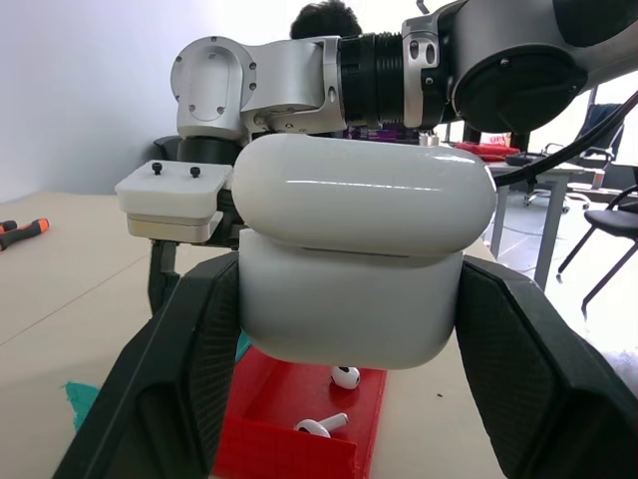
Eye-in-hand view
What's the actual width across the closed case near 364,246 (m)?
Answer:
0.049
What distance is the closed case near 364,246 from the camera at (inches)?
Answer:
3.1
